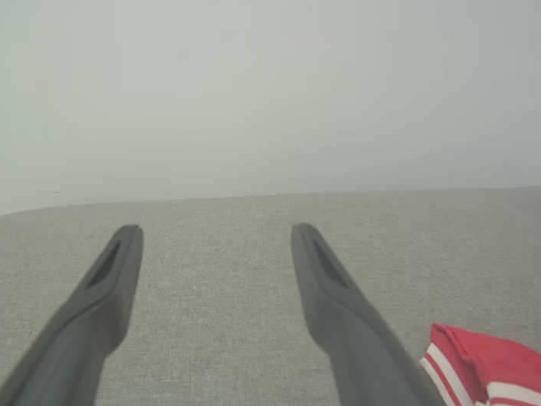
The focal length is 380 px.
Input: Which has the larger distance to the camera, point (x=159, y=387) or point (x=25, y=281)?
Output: point (x=25, y=281)
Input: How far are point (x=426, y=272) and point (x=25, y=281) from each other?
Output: 365 mm
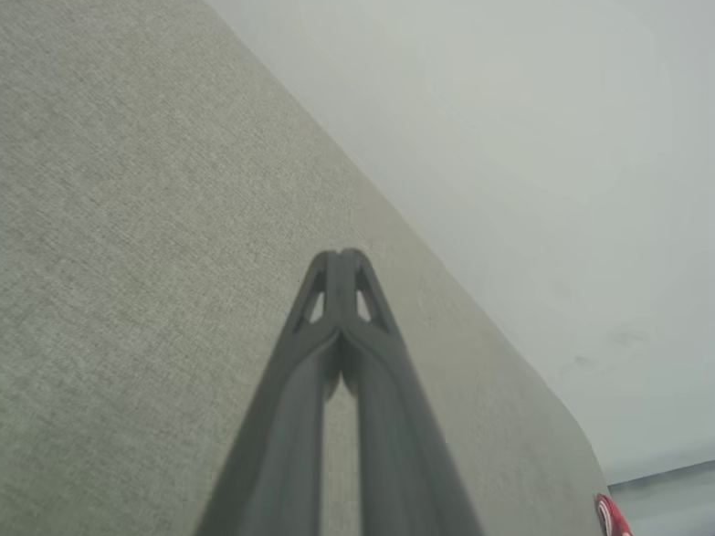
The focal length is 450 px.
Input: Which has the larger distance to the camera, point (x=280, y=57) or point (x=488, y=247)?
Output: point (x=488, y=247)
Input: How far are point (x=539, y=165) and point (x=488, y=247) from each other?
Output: 168 mm
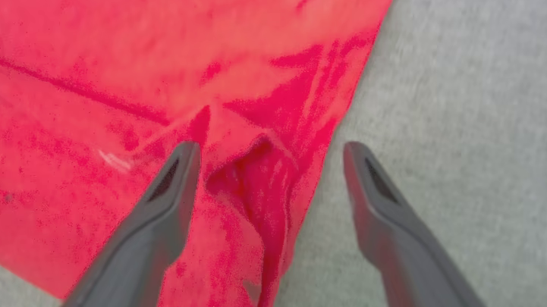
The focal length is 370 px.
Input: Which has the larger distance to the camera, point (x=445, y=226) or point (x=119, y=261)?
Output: point (x=445, y=226)
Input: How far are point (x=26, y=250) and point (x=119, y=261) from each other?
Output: 113 mm
